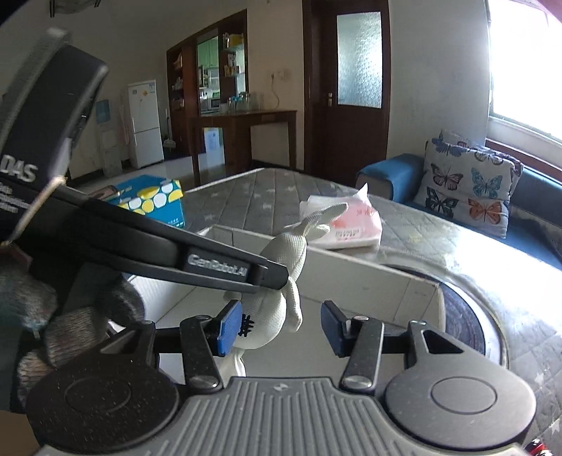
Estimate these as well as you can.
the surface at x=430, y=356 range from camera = 6 cm.
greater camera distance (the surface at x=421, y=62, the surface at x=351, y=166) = The surface at x=351, y=166.
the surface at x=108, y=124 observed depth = 321 cm.
